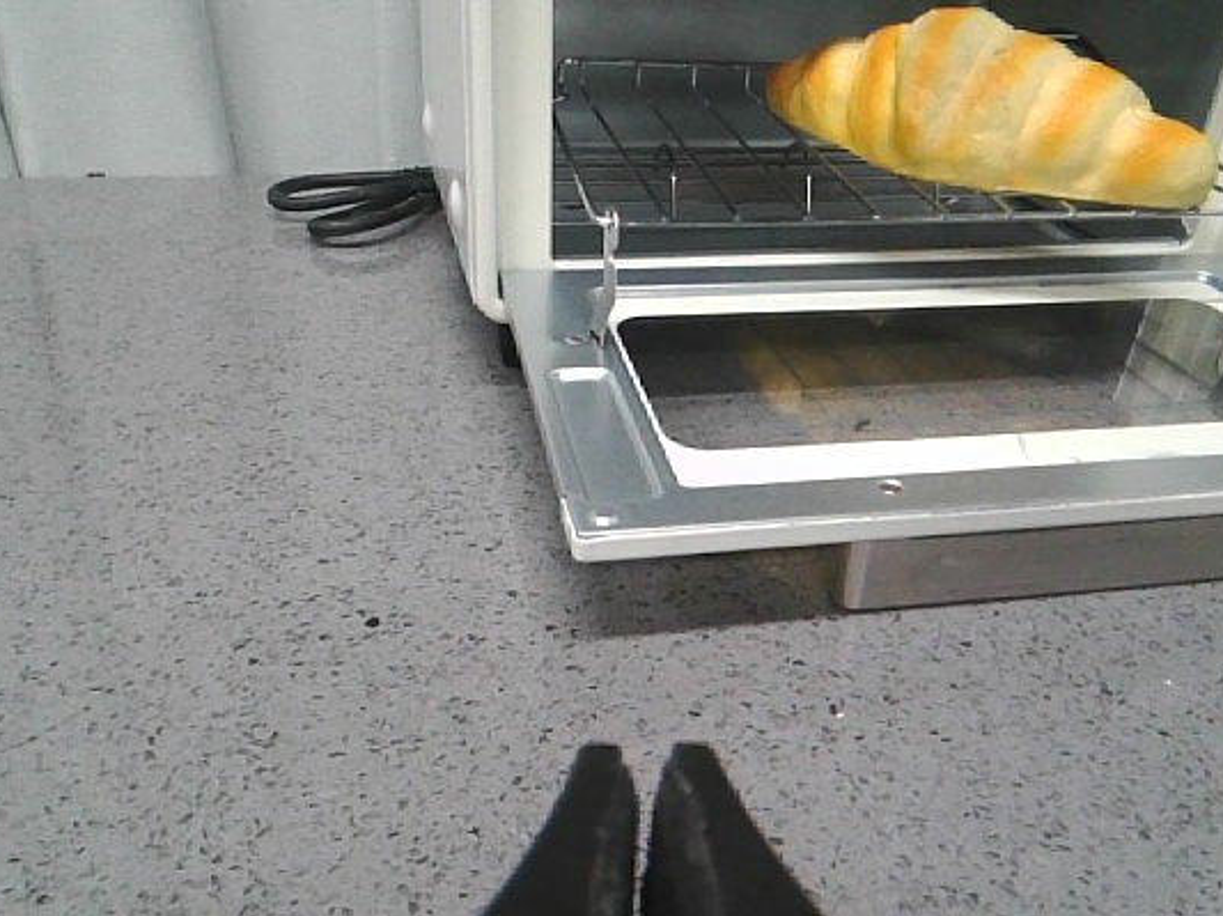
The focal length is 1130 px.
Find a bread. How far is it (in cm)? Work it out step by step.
Pixel: (951, 97)
Edge pixels: (782, 63), (1205, 138)
Size in pixels = sqrt((1205 - 782)^2 + (138 - 63)^2) = 430 px
Actual size ≈ 14.9 cm
Depth = focal length * actual size / size in pixels = 1130 * 14.9 / 430 = 39.2 cm
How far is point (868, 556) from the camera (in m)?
0.29
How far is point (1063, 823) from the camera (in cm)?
24.4
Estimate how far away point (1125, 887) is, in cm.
23.0
